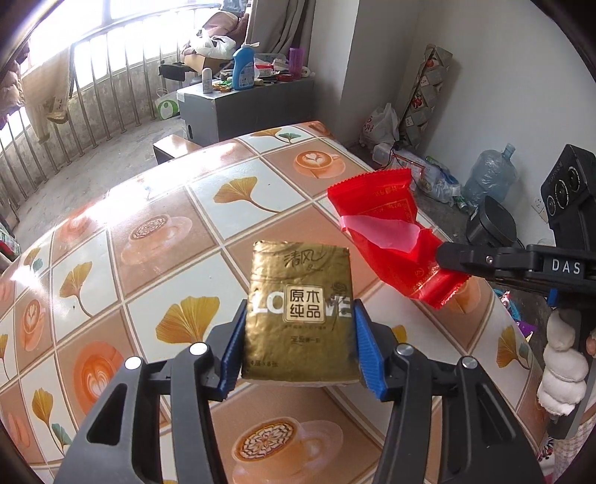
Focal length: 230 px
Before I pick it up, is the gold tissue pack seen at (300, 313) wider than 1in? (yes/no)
yes
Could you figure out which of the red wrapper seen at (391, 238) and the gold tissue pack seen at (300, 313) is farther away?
the red wrapper
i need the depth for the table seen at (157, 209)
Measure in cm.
approx. 19.9cm
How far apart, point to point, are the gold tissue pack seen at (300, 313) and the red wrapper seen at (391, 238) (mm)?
approx. 74mm
